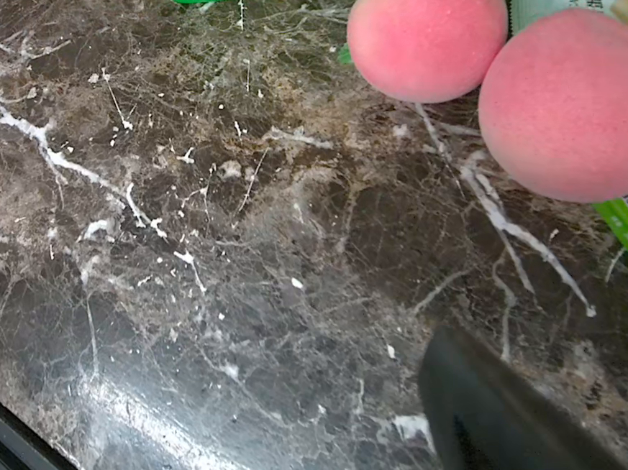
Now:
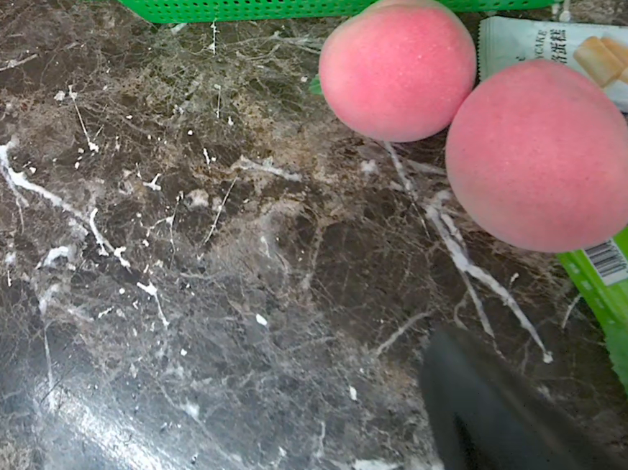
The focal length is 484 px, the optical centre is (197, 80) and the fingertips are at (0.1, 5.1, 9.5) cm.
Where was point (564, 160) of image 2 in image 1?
[600, 104]
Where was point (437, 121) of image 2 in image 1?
[468, 78]
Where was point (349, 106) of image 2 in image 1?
[379, 68]
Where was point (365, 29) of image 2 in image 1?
out of view
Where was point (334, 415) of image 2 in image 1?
[373, 373]
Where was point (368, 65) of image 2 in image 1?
[396, 23]
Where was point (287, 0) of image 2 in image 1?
out of view
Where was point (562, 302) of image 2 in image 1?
[604, 256]
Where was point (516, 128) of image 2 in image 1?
[549, 76]
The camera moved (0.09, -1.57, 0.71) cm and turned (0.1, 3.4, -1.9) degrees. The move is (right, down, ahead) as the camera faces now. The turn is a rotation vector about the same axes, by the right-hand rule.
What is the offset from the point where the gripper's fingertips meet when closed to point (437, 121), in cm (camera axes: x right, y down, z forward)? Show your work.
In image 1: (468, 78)
Lens distortion: small, but non-square pixels can throw off triangulation
Depth ≈ 24.5 cm
Right of the camera = (x - centre x) * depth / focal length = (437 - 197) * 24.5 / 484 = 12.1 cm
Down from the camera = (y - centre y) * depth / focal length = (121 - 80) * 24.5 / 484 = 2.1 cm
From the fingertips = (right, down, depth) - fingertips = (12.1, 2.1, 24.5) - (0.1, 5.1, 9.5) = (12.0, -3.0, 15.0) cm
If I closed now, would that point be between the fingertips? no
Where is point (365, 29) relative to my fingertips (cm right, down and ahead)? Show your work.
In image 1: out of view, so can't triangulate
Depth ≈ 24.7 cm
Right of the camera ≈ 8.6 cm
Down from the camera ≈ -2.4 cm
From the fingertips = (right, down, depth) - fingertips = (8.6, -2.4, 24.7) - (0.1, 5.1, 9.5) = (8.5, -7.5, 15.2) cm
If I closed now, would that point be between the fingertips? no
